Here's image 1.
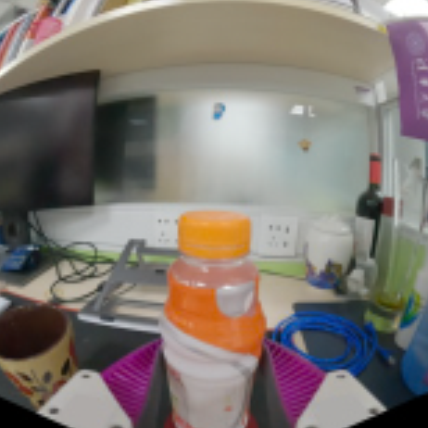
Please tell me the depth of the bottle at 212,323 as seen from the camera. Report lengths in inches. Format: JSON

{"value_in": 3.8}

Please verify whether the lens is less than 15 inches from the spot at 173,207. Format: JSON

{"value": false}

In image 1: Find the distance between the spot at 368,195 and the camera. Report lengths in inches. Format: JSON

{"value_in": 16.7}

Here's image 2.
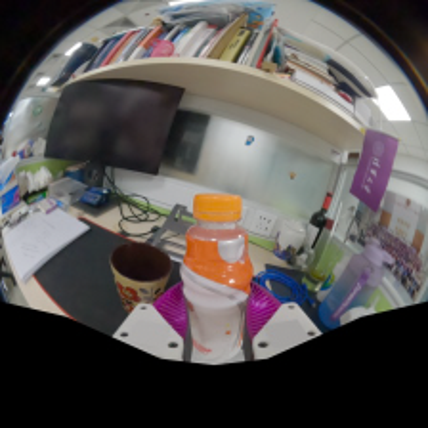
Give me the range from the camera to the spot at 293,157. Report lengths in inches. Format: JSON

{"value_in": 21.2}

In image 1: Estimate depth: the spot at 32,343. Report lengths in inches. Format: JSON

{"value_in": 6.5}

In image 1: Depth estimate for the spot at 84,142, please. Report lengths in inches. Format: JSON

{"value_in": 18.3}

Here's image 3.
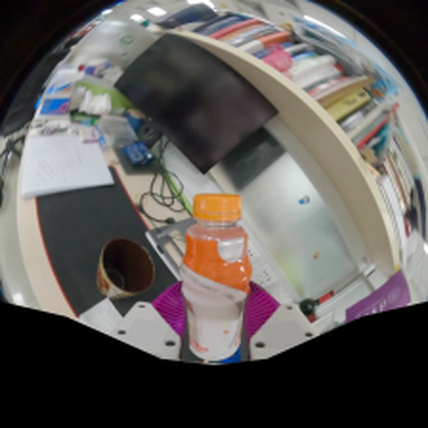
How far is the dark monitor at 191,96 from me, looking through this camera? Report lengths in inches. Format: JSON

{"value_in": 17.2}

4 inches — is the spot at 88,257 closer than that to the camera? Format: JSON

{"value": false}

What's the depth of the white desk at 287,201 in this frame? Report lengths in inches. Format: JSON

{"value_in": 20.2}

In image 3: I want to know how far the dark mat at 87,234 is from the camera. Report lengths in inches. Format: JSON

{"value_in": 10.3}

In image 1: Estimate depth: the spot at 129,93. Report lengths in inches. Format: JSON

{"value_in": 19.7}

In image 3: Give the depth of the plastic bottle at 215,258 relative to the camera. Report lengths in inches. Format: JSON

{"value_in": 3.9}

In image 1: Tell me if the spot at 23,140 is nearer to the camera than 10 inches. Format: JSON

{"value": false}

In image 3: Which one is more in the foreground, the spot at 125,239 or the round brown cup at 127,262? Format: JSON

{"value": "spot at 125,239"}

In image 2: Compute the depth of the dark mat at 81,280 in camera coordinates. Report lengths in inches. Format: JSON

{"value_in": 8.5}

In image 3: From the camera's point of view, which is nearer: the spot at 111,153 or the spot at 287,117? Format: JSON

{"value": "spot at 287,117"}

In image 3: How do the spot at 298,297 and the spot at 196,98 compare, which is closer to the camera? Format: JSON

{"value": "spot at 196,98"}

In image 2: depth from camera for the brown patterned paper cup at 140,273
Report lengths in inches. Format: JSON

{"value_in": 9.9}

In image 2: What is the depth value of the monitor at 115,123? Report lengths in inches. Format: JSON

{"value_in": 16.9}

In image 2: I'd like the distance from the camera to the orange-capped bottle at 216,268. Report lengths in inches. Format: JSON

{"value_in": 3.9}

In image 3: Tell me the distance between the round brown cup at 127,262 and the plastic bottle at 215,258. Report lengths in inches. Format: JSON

{"value_in": 9.0}

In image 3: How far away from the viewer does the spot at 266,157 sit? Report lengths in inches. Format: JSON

{"value_in": 20.2}

